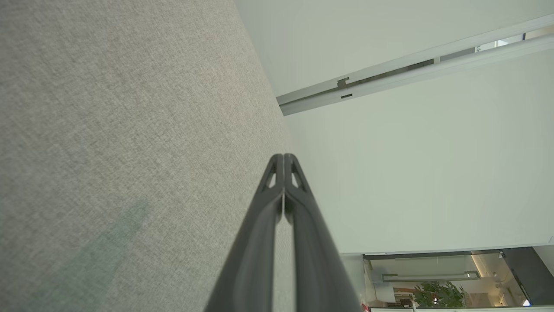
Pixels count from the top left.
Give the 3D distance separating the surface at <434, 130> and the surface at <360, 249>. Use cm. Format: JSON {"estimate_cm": 73.7}
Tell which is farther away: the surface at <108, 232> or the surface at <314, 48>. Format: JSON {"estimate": "surface at <314, 48>"}
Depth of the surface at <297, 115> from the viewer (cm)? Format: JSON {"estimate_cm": 74.6}
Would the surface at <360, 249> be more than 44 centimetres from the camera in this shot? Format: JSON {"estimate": true}
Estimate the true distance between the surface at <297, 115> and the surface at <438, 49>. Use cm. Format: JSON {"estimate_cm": 43.4}
